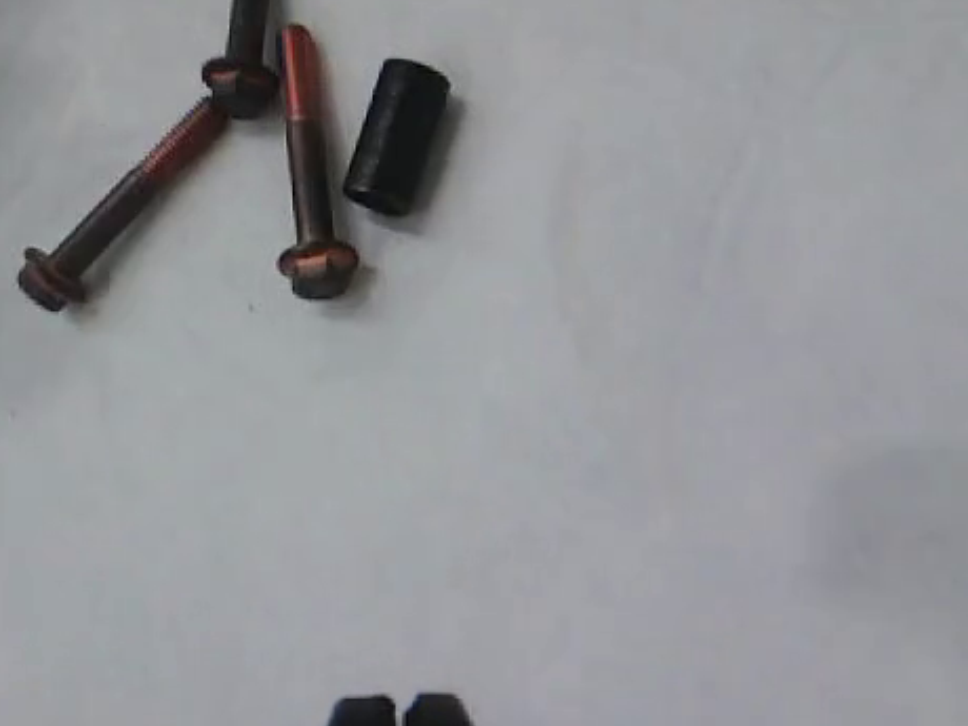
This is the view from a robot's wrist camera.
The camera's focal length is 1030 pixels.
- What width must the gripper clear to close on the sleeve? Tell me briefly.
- It's about 0.015 meters across.
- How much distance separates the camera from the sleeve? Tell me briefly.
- 0.216 meters or so.
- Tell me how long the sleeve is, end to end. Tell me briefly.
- It comes to about 0.032 meters.
